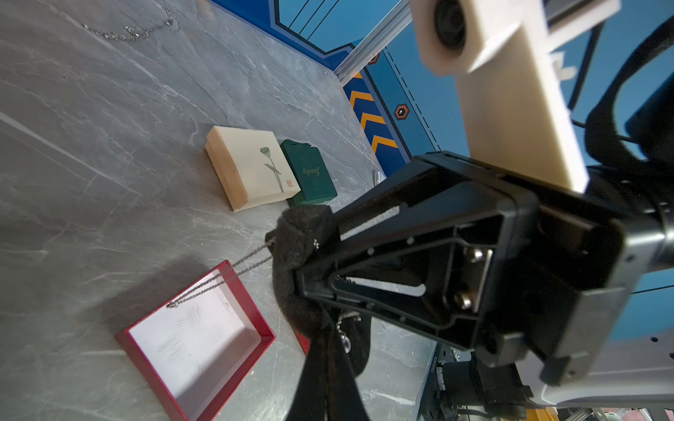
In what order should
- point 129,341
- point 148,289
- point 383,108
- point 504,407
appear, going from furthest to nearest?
point 383,108
point 504,407
point 148,289
point 129,341

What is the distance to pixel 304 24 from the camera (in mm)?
583

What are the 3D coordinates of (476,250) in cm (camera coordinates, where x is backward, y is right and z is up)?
(-9.1, 5.1, -1.4)

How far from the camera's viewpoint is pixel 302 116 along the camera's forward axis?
1.566 ft

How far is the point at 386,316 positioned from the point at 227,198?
229mm

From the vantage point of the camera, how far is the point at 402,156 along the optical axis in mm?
755

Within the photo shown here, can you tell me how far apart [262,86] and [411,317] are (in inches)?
16.85

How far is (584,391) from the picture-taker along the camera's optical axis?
316 mm

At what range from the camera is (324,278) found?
0.10 meters

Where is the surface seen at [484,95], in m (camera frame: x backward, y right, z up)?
(-0.098, 0.059, 0.044)

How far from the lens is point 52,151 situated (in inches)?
6.75

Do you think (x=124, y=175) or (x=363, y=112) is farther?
(x=363, y=112)

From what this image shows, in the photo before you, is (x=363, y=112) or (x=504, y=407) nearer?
(x=504, y=407)

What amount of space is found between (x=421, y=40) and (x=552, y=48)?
0.139 ft

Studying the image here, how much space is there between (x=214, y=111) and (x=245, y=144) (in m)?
0.08

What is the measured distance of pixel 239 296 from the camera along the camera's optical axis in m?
0.22

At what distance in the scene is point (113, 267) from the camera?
0.17 meters

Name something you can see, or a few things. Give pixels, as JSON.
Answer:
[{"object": "open red jewelry box", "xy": [230, 375]}, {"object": "necklace", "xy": [219, 280]}]
